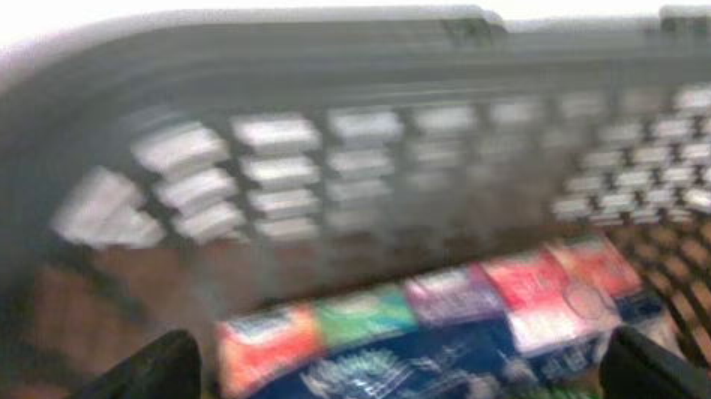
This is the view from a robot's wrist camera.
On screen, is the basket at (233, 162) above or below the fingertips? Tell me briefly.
The basket at (233, 162) appears above the fingertips in the picture.

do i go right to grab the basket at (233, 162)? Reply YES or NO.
NO

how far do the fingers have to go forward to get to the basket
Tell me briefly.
Something like 11.0 cm.

